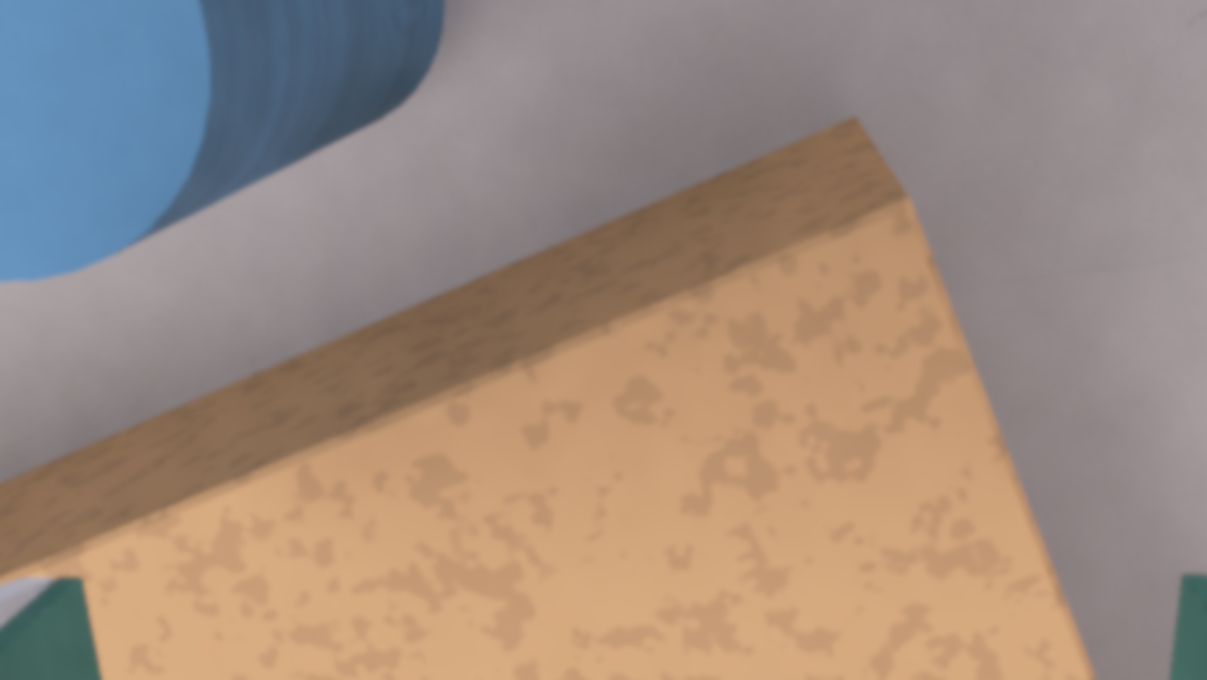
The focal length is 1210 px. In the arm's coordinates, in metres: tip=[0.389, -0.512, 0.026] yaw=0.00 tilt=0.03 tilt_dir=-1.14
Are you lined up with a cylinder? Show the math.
Cylinder: at (137, 19)
Going straight down, the gripper lands at: (657, 509)
Gap right in the image ≈ -0.036 m
Gap up in the image ≈ 0.051 m
Image right, in the arm's axes = (cos(yaw), sin(yaw)) = (cos(0.00), sin(0.00)) = (1.000, 0.000)
Image up, in the arm's axes = (-sin(yaw), cos(yaw)) = (0.000, 1.000)
Move = gap right × image right + gap up × image up = -0.036 × (1.000, 0.000) + 0.051 × (0.000, 1.000) = (-0.036, 0.051) m
Goal = tip + move = (0.389, -0.512) + (-0.036, 0.051) = (0.353, -0.461) m
Distance to move = √((-0.036)² + 0.051²) = 0.062 m
Lined up (within 0.02 m)? 0.062 ≥ 0.02, so no
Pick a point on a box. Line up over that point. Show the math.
Box: at (589, 647)
Going straight down, the gripper lands at: (657, 509)
Gap right in the image ≈ -0.008 m
Gap up in the image ≈ -0.017 m
Image right, in the arm's axes = (cos(yaw), sin(yaw)) = (cos(0.00), sin(0.00)) = (1.000, 0.000)
Image up, in the arm's axes = (-sin(yaw), cos(yaw)) = (0.000, 1.000)
Move = gap right × image right + gap up × image up = -0.008 × (1.000, 0.000) + (-0.017) × (0.000, 1.000) = (-0.008, -0.017) m
Goal = tip + move = (0.389, -0.512) + (-0.008, -0.017) = (0.381, -0.529) m
Distance to move = √((-0.008)² + (-0.017)²) = 0.019 m
Already lined up (within 0.02 m)? 0.019 < 0.02, so yes
